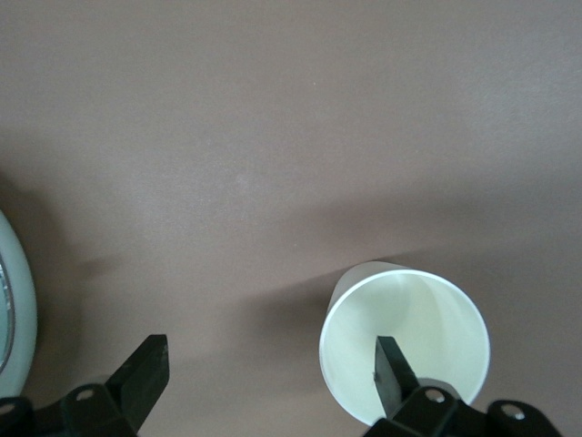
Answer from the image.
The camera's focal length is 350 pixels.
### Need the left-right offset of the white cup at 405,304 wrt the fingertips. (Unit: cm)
8.5 right

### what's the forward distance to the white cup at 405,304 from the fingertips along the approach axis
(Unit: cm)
7.2

